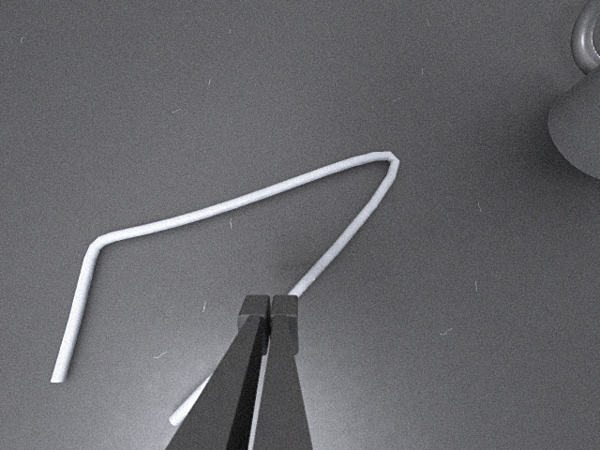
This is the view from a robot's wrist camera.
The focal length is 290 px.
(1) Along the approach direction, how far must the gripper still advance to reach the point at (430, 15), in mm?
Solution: ~146mm
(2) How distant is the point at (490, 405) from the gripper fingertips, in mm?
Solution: ~123mm
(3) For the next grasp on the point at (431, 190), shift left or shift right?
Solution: Right
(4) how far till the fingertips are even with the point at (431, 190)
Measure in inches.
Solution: ~2.8in
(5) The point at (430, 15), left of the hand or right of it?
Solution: Right
